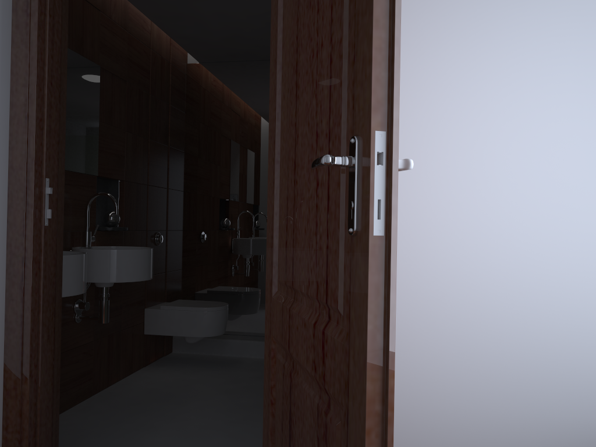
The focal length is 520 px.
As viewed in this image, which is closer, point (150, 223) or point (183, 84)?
point (150, 223)

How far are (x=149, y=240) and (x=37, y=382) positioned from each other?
7.25 ft

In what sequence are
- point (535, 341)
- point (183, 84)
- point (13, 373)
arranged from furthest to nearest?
1. point (183, 84)
2. point (13, 373)
3. point (535, 341)

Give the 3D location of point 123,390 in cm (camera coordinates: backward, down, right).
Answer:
(-310, 100, -105)

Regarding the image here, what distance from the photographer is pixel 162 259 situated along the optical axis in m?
3.84

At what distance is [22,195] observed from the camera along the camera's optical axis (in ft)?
4.76

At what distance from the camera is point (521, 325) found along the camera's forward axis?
49.8 inches

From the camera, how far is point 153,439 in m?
2.39

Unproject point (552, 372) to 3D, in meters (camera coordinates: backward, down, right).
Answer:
(-1.25, 0.36, 0.62)

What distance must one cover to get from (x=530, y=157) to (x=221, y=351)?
10.4ft

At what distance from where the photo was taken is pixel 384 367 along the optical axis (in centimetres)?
68

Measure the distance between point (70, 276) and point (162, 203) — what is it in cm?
180

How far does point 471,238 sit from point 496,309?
183mm

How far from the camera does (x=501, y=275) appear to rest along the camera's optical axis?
4.18 ft

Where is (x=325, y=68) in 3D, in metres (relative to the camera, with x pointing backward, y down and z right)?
(-0.88, -0.26, 0.05)

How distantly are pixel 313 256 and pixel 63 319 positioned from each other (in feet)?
7.25

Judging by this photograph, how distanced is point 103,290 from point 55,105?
4.83 ft

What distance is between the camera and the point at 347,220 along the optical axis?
75cm

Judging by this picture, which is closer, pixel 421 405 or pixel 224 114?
pixel 421 405

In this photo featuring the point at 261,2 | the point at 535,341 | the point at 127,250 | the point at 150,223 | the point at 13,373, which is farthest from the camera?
the point at 150,223

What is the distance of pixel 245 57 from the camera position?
4.05m

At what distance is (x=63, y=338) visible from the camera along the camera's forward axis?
2701 mm

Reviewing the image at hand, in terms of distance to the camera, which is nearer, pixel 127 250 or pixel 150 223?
pixel 127 250
